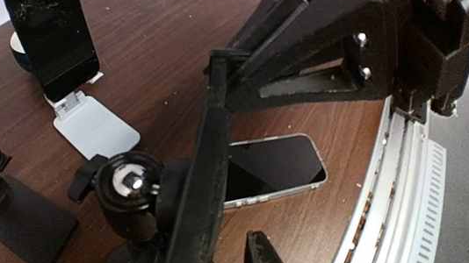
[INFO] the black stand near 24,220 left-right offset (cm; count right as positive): -19
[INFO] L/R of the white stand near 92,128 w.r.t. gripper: left
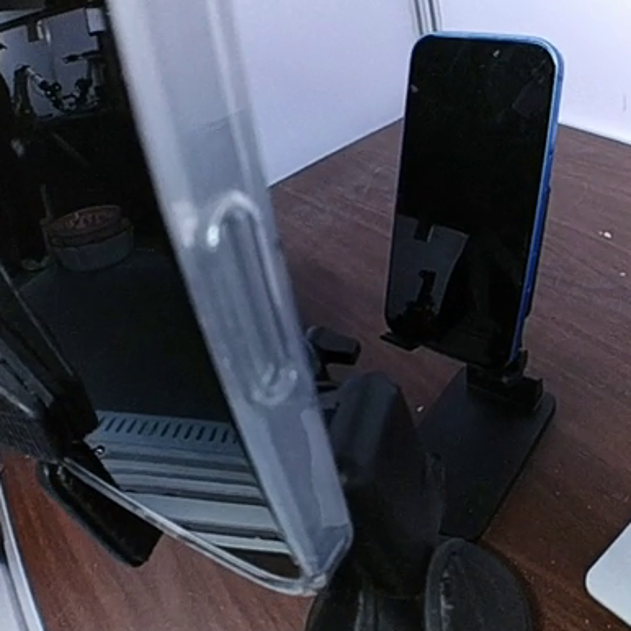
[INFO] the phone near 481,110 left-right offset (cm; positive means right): +3
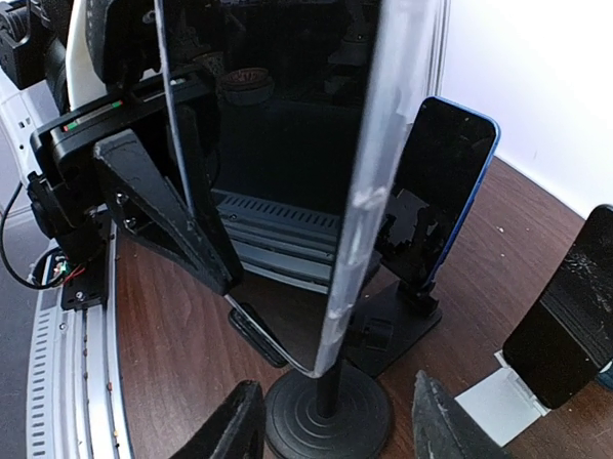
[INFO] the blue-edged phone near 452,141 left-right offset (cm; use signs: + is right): +9
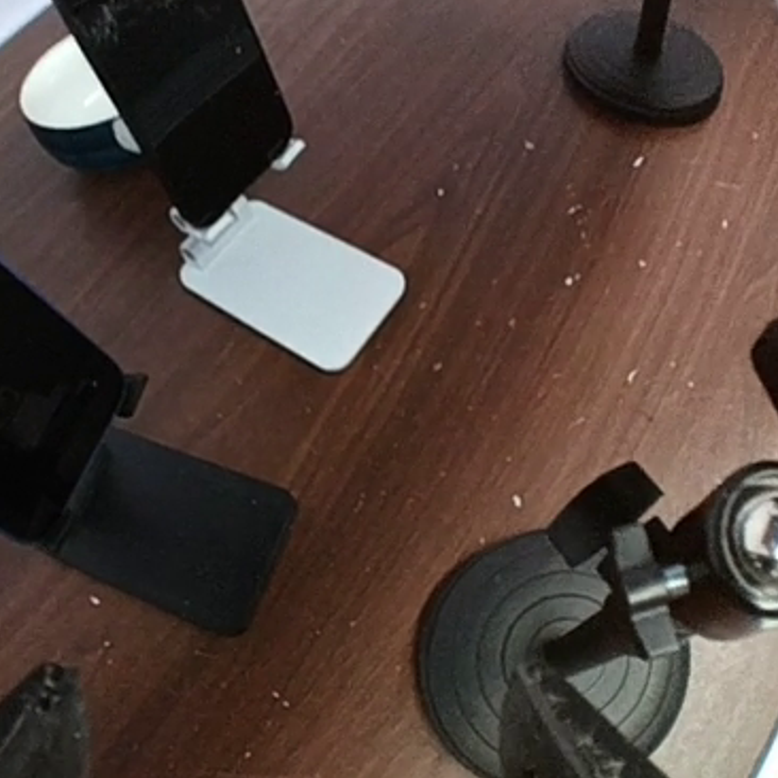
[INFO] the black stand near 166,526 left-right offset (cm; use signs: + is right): -6
